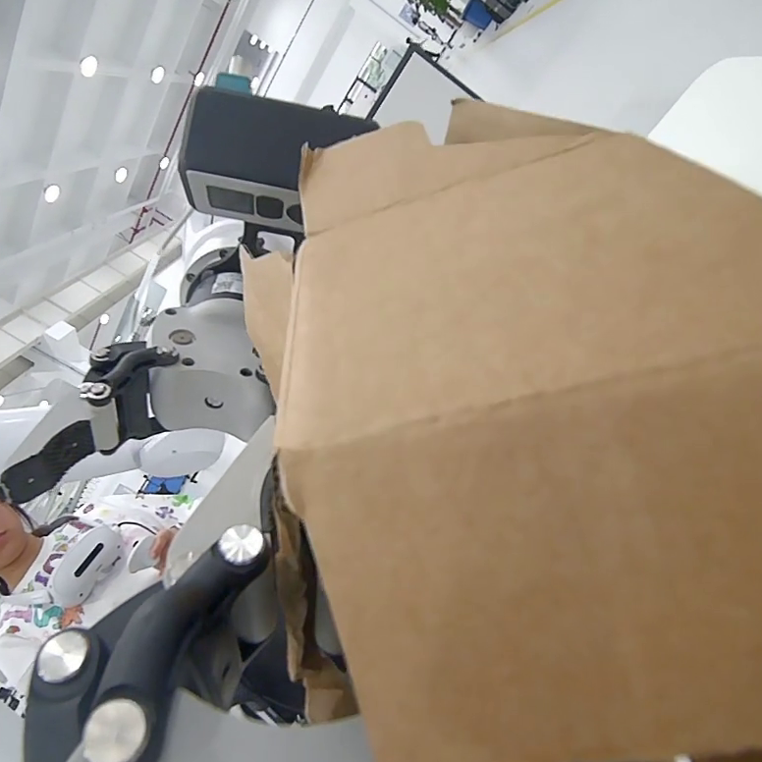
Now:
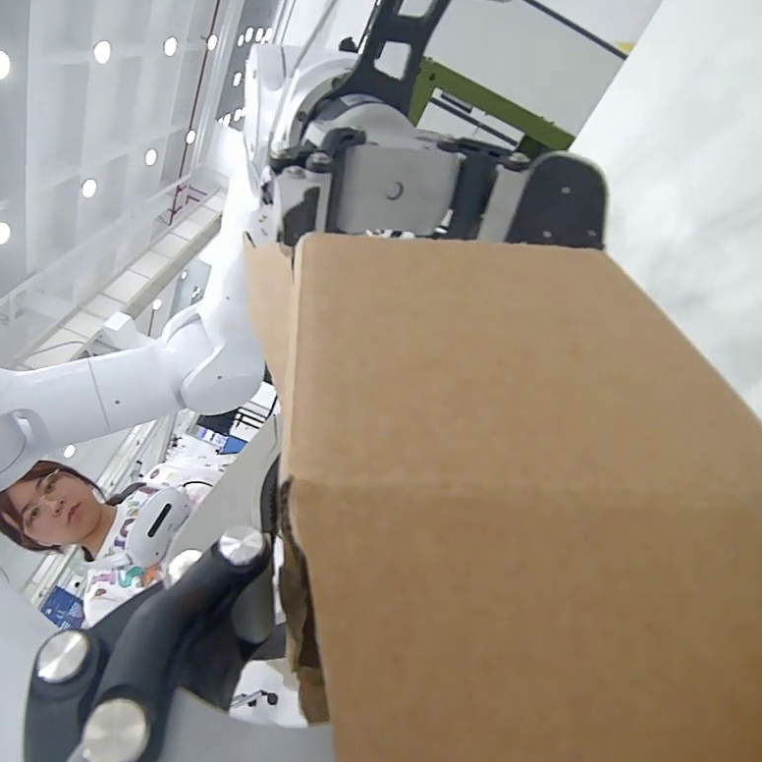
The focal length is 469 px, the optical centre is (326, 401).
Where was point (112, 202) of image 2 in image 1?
[73, 211]
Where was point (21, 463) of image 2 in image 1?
out of view
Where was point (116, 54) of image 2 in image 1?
[102, 71]
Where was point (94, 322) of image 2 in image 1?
[35, 328]
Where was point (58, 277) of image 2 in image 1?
[3, 276]
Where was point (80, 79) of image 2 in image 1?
[61, 87]
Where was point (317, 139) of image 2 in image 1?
hidden
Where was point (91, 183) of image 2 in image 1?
[55, 189]
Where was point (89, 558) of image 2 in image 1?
[5, 591]
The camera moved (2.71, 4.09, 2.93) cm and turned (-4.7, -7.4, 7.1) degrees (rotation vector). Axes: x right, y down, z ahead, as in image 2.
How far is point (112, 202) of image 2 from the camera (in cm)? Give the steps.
Same point in image 1: (73, 211)
Lens distortion: small
With the camera's turn undone = (73, 211) rotated by (4.7, 7.4, -7.1) degrees = (117, 207)
Parallax in x = 117 - 112 = 5 px, too small to triangulate
Estimated depth: about 524.5 cm
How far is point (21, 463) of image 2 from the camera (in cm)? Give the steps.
Same point in image 1: out of view, so can't triangulate
Estimated depth: about 49.7 cm
